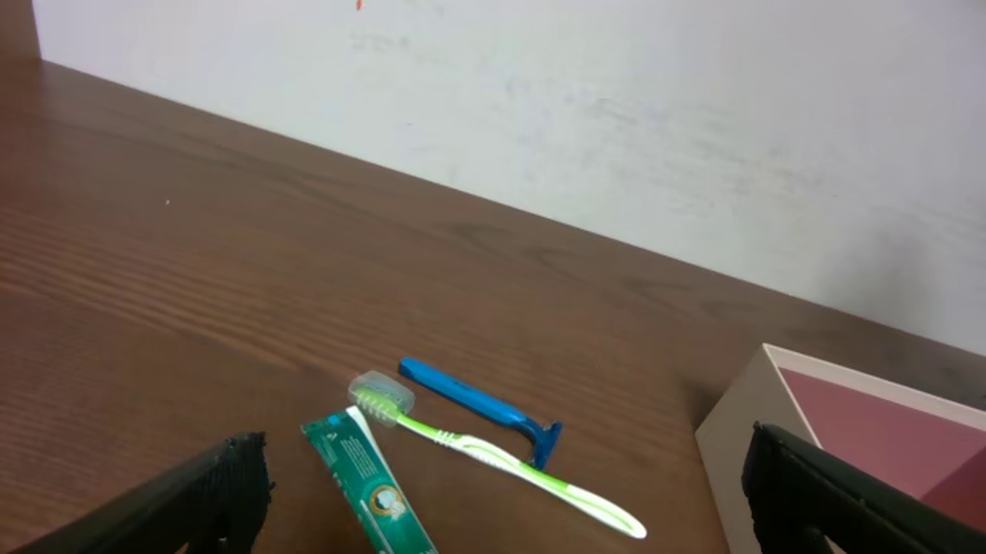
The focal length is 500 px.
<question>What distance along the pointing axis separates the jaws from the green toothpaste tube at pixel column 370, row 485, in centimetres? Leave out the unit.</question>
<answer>10</answer>
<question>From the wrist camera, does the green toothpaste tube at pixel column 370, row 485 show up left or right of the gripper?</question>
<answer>left</answer>
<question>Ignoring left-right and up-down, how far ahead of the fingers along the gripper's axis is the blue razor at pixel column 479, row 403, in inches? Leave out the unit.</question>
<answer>7</answer>
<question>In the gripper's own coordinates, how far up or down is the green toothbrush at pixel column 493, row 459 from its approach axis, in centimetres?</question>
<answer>down: 15</answer>
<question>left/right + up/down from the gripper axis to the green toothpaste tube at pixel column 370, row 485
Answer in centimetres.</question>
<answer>left: 6, down: 13</answer>
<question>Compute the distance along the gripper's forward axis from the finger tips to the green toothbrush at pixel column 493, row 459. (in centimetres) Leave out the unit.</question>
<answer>14</answer>
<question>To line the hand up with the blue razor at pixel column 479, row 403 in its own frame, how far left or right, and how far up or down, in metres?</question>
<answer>left: 0.01, down: 0.14</answer>
